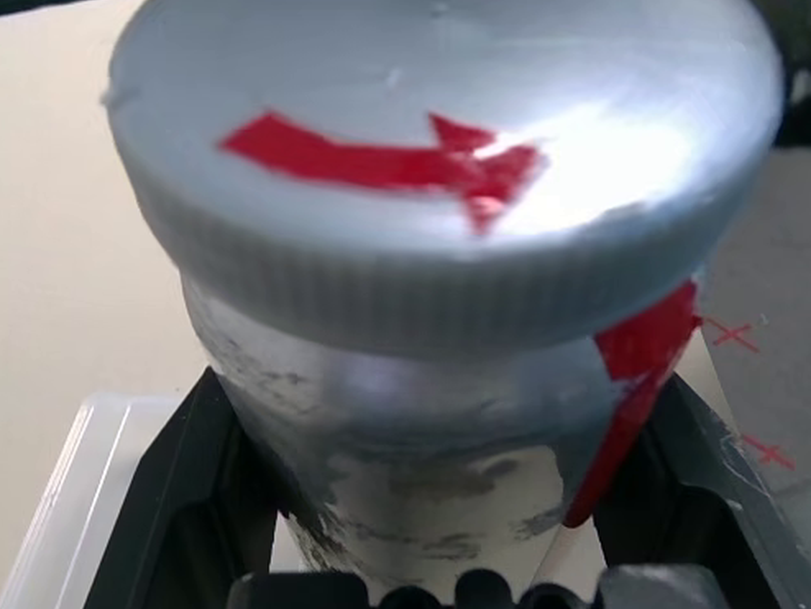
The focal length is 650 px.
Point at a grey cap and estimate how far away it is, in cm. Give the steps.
Location: (578, 82)
Edges: (115, 136), (772, 136)
Span in pixels = 772 − 115 = 657 px
Real span ≈ 5.8 cm
Depth = focal length × real span ÷ span in pixels = 650 × 5.8 ÷ 657 = 5.7 cm
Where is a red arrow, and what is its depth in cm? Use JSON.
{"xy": [486, 181], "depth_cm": 5.2}
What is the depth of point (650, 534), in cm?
8.5
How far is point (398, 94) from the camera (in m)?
0.058
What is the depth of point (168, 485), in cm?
8.3
